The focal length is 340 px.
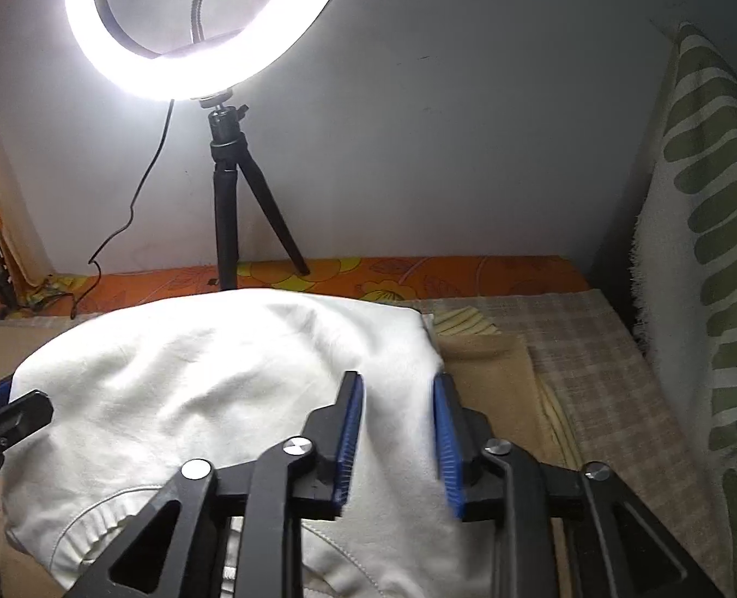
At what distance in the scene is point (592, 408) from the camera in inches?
10.29

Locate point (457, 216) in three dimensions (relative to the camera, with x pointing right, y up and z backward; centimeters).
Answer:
(10.4, 9.9, -38.6)

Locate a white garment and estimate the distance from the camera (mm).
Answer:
[218,390], 161 mm

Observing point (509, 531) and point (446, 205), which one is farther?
point (446, 205)

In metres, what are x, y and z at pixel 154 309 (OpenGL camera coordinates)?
(-0.146, -0.007, -0.197)

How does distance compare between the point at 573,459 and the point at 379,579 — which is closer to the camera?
the point at 379,579

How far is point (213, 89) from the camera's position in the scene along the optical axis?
19.1 cm

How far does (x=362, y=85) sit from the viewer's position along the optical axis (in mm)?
272

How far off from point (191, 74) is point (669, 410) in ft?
1.788

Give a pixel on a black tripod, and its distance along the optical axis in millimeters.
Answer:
[227,199], 264 millimeters

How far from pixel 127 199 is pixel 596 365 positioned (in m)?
0.563

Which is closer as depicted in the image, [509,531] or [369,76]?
[509,531]

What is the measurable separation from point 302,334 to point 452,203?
26.2cm

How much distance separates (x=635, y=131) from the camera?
0.290 metres

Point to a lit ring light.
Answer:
(202, 36)

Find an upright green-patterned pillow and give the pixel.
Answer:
(730, 259)

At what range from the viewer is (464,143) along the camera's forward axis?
12.57 inches

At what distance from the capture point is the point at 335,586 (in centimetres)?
10.4

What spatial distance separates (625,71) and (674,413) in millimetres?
398

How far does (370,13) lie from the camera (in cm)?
22.1

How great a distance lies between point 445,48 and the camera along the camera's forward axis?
24.4 centimetres
